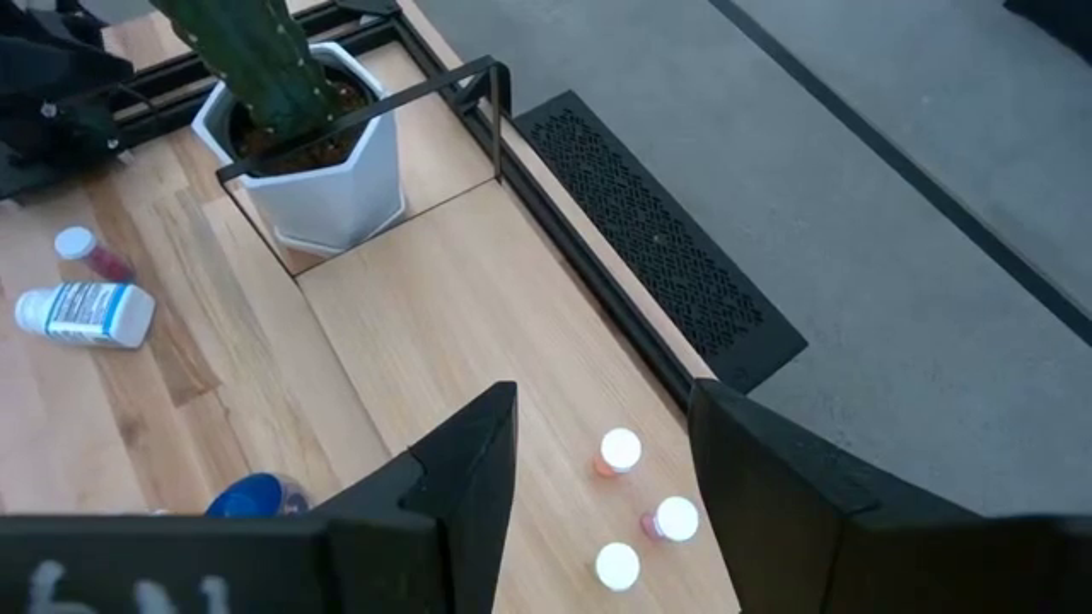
Input: If a line-scan sensor read this frame column by column starting from the right edge, which would it capture first, the round white cap at (616, 561) or the small bottle at (81, 312)?
Output: the round white cap
Input: In a mirrored copy of the camera image, which side of the small bottle at (81, 312) would the round white cap at (616, 561) appear on: left or right?
Output: left
